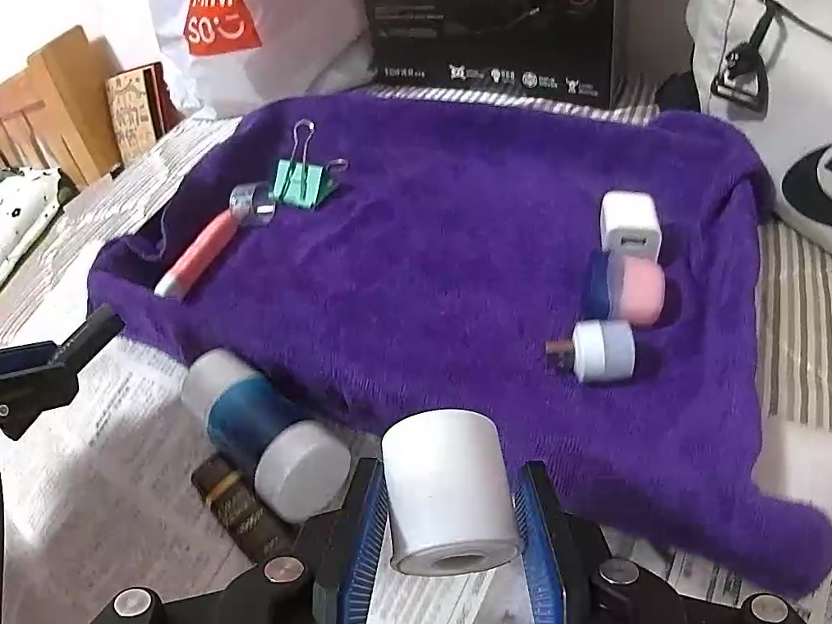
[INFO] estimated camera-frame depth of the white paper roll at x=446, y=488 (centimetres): 10.3
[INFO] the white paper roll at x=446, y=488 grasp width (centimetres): 2.6
